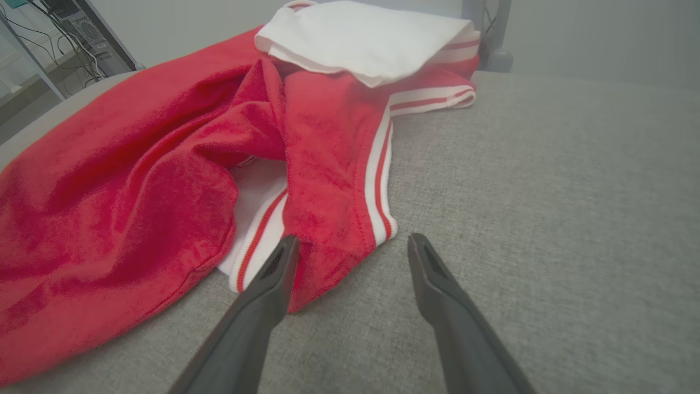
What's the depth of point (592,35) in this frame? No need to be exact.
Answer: approximately 15 inches
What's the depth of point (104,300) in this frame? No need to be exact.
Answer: approximately 5 inches
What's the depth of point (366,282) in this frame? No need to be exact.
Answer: approximately 5 inches
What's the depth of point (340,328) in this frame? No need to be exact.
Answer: approximately 4 inches
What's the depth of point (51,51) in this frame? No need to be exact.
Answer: approximately 73 inches
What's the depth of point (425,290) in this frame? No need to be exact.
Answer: approximately 3 inches
